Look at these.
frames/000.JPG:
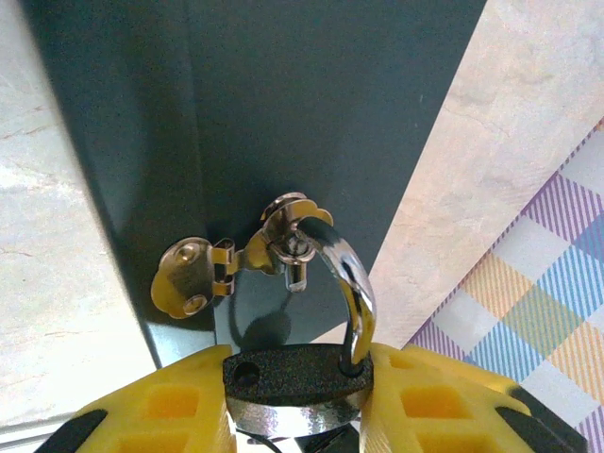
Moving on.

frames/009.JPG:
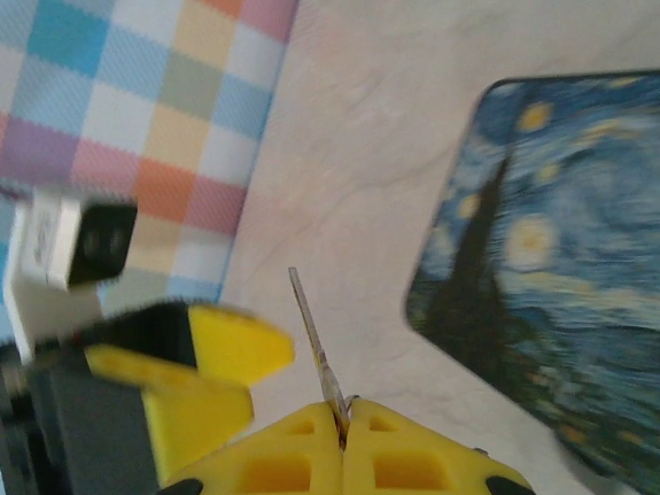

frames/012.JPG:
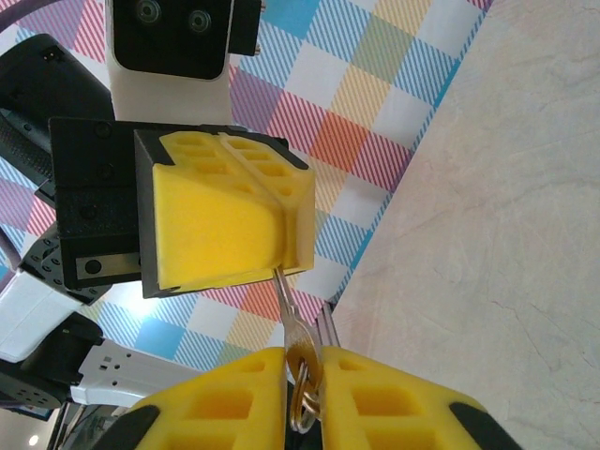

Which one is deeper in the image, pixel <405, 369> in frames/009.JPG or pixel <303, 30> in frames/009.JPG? pixel <303, 30> in frames/009.JPG
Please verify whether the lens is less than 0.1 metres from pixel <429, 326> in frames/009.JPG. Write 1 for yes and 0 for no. 0
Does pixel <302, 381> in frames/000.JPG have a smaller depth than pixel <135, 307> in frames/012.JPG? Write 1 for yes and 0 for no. 1
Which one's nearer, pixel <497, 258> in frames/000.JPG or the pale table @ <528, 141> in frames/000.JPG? pale table @ <528, 141> in frames/000.JPG
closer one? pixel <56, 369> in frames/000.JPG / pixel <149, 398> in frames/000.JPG pixel <149, 398> in frames/000.JPG
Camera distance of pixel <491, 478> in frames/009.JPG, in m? 0.061
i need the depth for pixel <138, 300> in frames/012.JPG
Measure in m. 0.755
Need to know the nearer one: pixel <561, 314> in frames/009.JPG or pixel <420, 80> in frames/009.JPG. pixel <561, 314> in frames/009.JPG
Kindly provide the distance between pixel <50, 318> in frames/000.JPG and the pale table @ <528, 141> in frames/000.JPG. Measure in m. 0.529
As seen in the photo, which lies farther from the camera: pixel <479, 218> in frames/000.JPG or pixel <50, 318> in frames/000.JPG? pixel <479, 218> in frames/000.JPG
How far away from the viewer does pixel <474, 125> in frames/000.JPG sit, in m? 0.366
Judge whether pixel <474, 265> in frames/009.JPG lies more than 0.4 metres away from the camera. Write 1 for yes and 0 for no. 0
